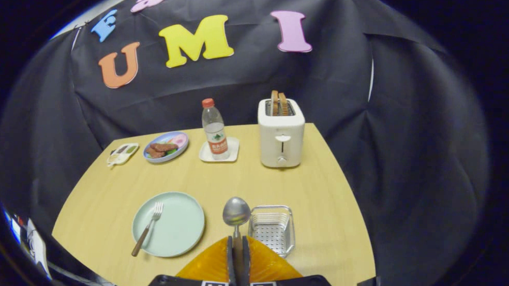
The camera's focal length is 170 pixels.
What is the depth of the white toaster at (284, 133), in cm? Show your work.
Real size ≈ 11.0 cm
Endpoints: (259, 133), (303, 133)
Apparent size = 303 - 259 = 44 px
Depth = focal length * real size / apparent size = 170 * 11.0 / 44 = 42.5 cm
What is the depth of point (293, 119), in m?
0.385
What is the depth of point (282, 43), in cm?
53.2
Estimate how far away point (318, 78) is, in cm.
63.3
